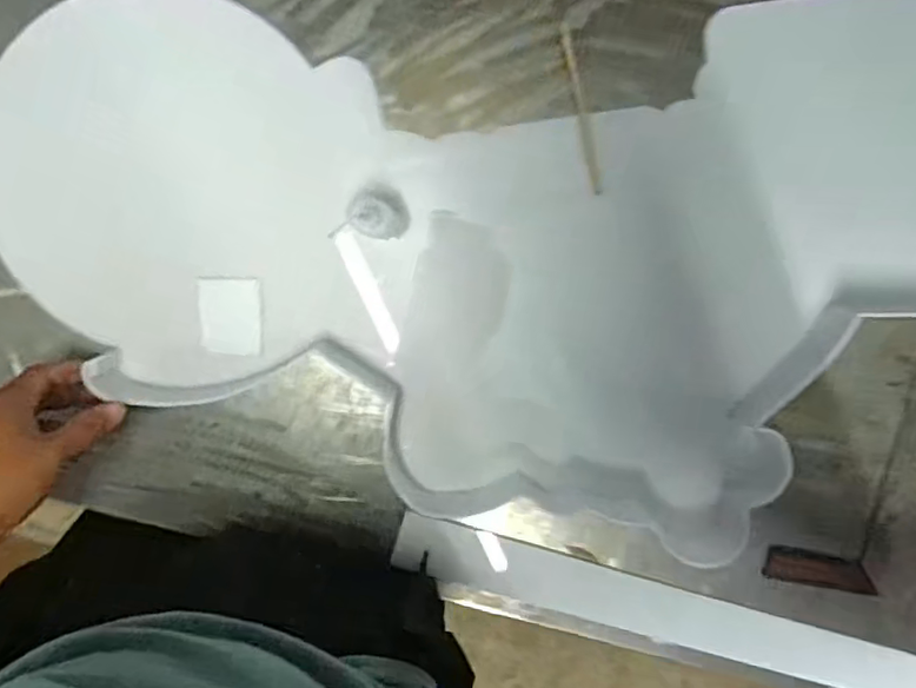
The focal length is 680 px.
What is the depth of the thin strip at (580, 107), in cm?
54.0
